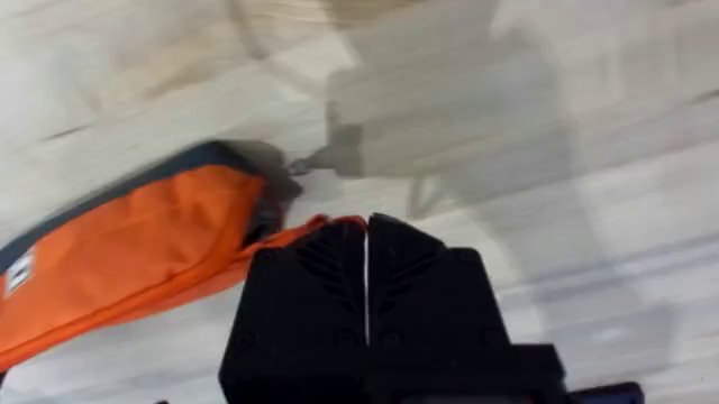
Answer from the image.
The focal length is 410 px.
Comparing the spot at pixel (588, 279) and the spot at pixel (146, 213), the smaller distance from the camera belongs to the spot at pixel (146, 213).
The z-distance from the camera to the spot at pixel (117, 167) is 27.1cm.
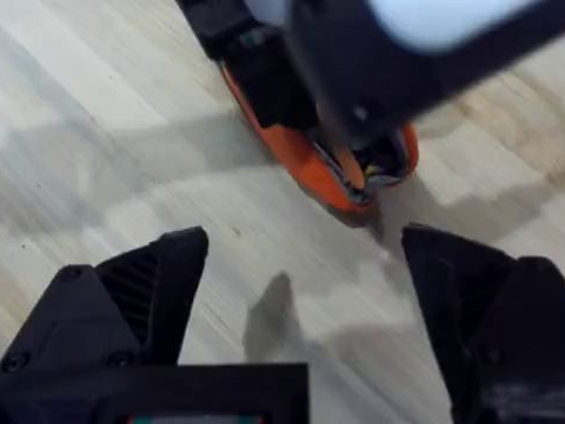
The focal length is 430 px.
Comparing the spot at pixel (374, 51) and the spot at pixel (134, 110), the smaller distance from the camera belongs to the spot at pixel (374, 51).
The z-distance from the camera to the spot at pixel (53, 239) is 40.1cm.
